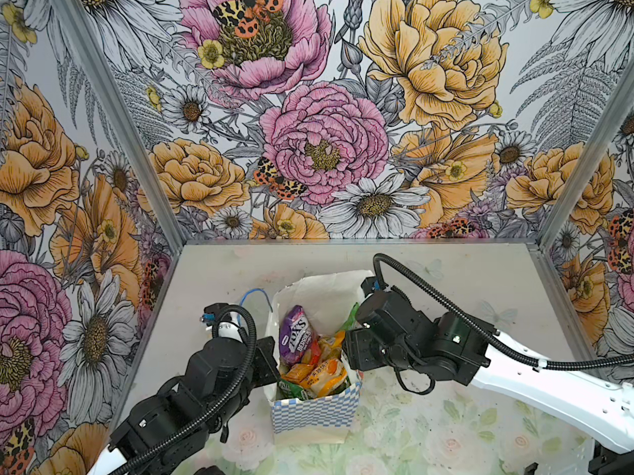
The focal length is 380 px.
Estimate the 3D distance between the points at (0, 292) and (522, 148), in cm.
117.1
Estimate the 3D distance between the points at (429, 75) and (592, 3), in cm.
33.8
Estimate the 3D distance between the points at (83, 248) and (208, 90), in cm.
45.2
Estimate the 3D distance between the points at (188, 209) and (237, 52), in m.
0.49
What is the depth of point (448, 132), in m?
0.99
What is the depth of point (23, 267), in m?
0.66
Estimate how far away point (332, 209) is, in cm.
117.0
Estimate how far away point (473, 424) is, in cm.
87.1
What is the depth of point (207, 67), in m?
0.86
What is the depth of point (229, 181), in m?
1.09
